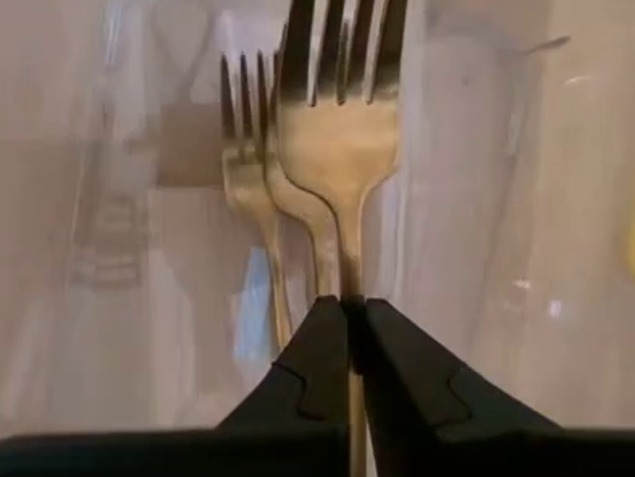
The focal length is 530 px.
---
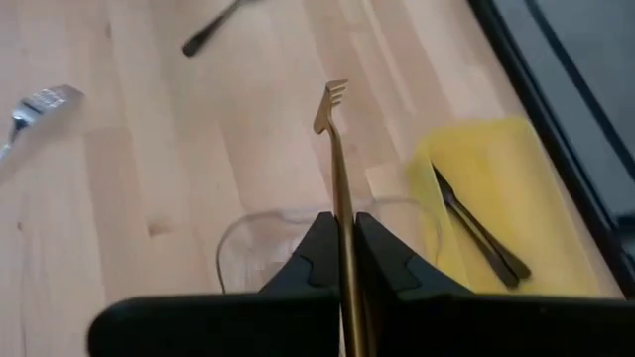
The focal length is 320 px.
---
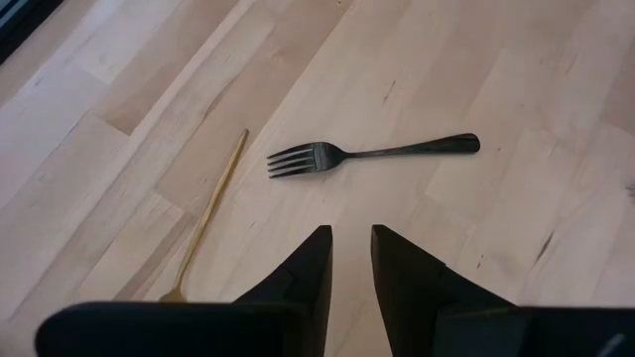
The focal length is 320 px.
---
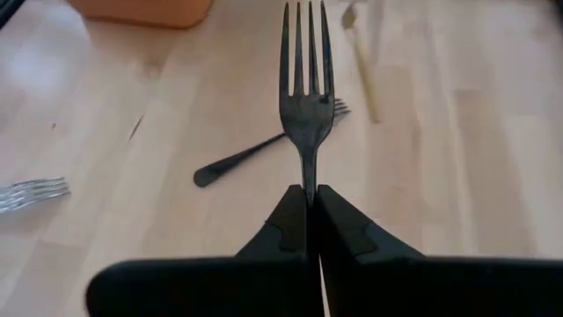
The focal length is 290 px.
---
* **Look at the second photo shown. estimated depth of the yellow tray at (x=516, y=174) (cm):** 37.9
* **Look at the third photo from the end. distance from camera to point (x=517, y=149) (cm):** 36.8
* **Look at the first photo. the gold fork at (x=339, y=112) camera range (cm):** 10.3
